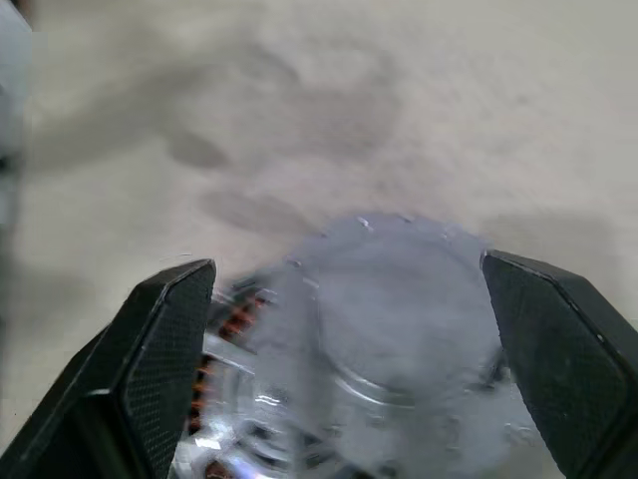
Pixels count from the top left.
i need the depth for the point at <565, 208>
Depth: 16.6 cm.

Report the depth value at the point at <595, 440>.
Its depth is about 6.1 cm.

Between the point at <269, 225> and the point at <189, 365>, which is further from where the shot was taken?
My answer is the point at <269, 225>.

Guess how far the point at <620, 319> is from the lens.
Its depth is about 6.5 cm.

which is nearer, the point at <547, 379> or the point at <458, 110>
Closer: the point at <547, 379>

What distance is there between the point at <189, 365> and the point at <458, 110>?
18.8 cm or so.

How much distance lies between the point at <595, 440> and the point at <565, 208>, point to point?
It's about 13.0 cm.

